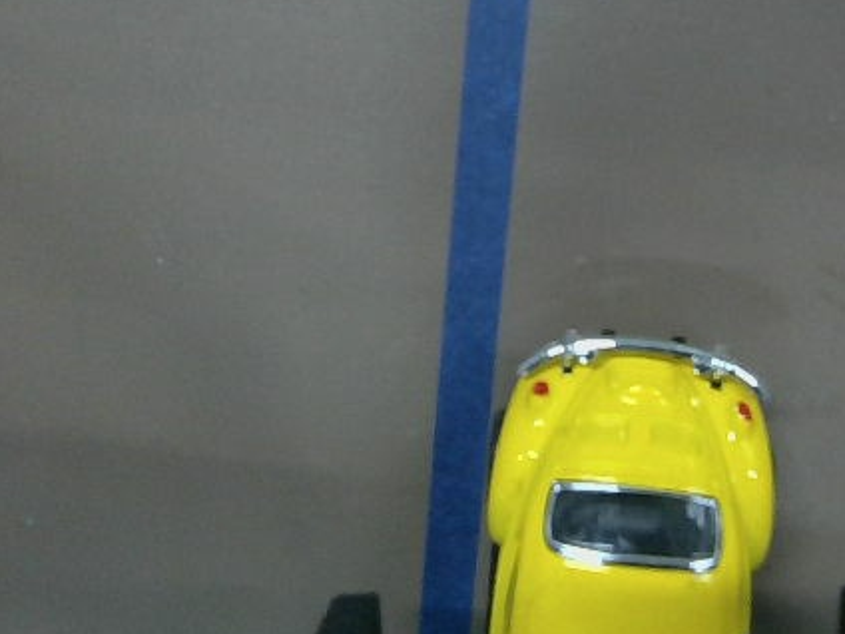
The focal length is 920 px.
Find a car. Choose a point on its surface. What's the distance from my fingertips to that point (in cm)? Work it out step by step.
Where the fingertips would meet: pixel (608, 631), depth ~ 16.0 cm
Car: pixel (628, 509), depth ~ 13.8 cm
Forward = object depth - fingertip depth = 13.8 - 16.0 = -2.2 cm
Right of the fingertips ~ 0.2 cm
Down from the fingertips ~ -2.6 cm
Total distance = sqrt(forward**2 + right**2 + down**2) = sqrt((-2.2)**2 + 0.2**2 + (-2.6)**2) = 3.4 cm
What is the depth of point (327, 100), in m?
0.161
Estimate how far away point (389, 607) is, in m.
0.179
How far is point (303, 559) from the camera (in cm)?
17.9
